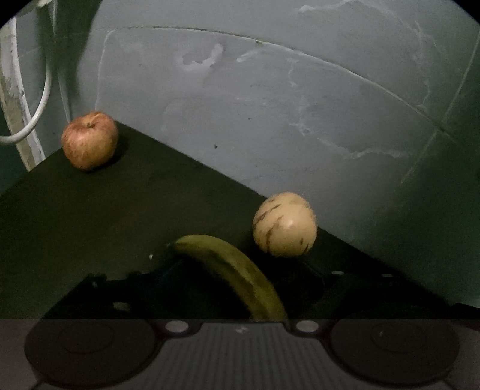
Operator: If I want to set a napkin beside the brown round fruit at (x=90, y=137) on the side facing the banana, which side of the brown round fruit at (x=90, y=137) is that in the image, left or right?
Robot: Right
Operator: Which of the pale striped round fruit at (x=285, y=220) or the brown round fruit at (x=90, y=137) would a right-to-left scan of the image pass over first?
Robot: The pale striped round fruit
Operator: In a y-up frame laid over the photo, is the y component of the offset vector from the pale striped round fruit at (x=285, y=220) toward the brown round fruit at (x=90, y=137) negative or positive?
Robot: Positive
